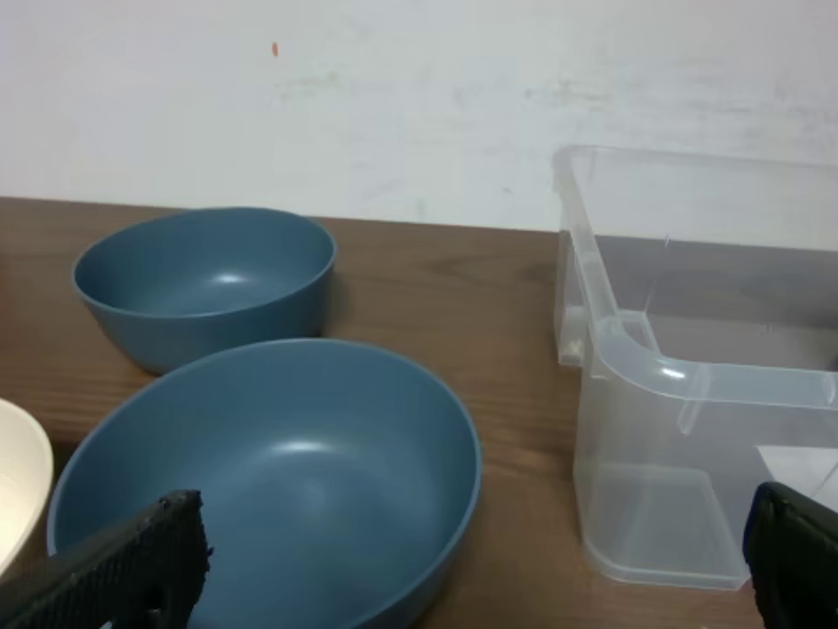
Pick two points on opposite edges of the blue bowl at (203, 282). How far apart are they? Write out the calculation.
Real size ≈ 15.7 cm
Edges: (93, 312), (336, 251)
Size in the image = √((336 - 93)² + (312 - 251)²) = 251 px
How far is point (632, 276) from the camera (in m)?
0.446
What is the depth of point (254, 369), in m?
0.303
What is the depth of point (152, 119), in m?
0.564
